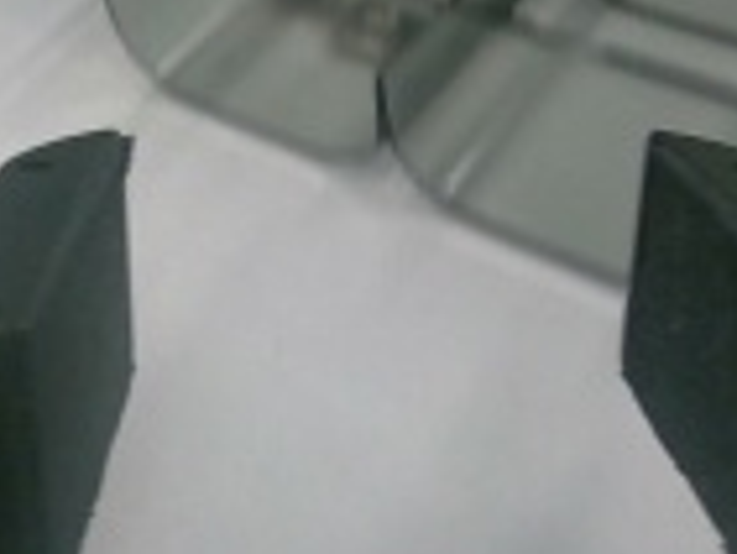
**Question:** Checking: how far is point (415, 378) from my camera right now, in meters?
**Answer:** 0.171 m

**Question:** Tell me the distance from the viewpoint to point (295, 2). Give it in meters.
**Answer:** 0.171 m

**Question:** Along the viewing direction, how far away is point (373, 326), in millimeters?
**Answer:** 177 mm

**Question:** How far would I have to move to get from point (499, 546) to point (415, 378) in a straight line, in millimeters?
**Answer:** 29 mm

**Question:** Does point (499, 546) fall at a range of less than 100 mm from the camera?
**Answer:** Nope

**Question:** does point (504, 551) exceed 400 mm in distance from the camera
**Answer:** Nope

